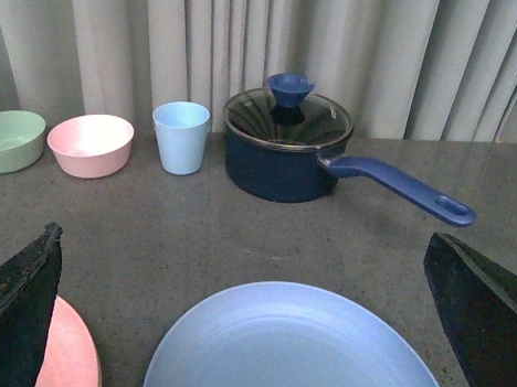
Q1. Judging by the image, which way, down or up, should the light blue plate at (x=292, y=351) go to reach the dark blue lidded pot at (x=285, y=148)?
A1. up

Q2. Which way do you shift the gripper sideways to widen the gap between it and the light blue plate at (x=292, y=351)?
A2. left

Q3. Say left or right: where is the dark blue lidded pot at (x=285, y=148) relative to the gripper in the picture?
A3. right

